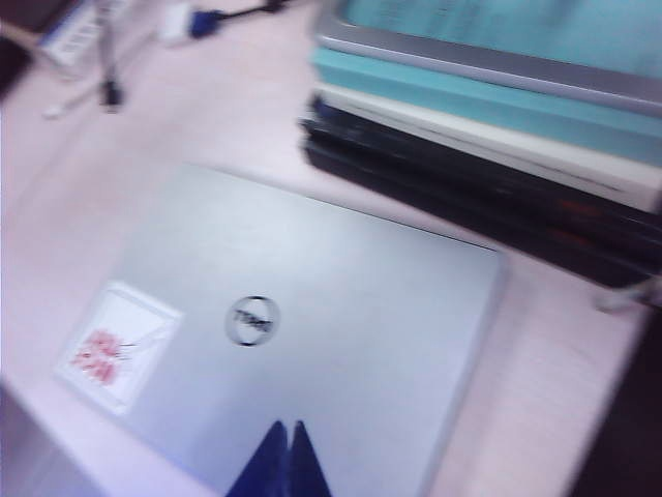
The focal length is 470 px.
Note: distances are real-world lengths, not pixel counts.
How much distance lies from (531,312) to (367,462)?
146 millimetres

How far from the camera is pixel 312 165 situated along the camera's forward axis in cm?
42.7

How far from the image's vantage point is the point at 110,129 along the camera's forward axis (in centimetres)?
55.7

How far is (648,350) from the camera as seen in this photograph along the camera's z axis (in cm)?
28.5

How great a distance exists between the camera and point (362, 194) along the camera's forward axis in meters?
0.40

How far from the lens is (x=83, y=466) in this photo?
0.38 metres

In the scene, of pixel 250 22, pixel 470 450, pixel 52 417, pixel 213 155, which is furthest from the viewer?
pixel 250 22

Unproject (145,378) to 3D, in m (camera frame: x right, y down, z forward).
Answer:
(-0.153, 0.105, 0.378)

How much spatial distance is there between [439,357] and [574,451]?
0.09 meters

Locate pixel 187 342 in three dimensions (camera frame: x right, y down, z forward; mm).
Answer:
(-120, 77, 379)

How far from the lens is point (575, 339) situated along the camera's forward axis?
302 mm

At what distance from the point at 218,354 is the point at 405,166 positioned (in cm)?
20.4

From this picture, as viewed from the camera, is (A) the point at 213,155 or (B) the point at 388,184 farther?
(A) the point at 213,155

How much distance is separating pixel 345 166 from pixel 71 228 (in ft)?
1.03

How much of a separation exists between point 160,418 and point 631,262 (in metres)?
0.34

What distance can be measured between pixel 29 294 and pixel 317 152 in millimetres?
334

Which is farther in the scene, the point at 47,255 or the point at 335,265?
the point at 47,255

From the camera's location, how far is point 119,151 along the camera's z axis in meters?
0.53

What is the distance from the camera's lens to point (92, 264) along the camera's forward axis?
0.47 meters

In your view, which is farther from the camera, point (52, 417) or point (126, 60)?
point (126, 60)

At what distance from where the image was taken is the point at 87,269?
472mm

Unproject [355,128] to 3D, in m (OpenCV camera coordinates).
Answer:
(0.015, -0.094, 0.375)

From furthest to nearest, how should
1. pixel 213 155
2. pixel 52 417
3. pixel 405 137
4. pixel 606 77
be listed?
pixel 213 155 → pixel 52 417 → pixel 405 137 → pixel 606 77
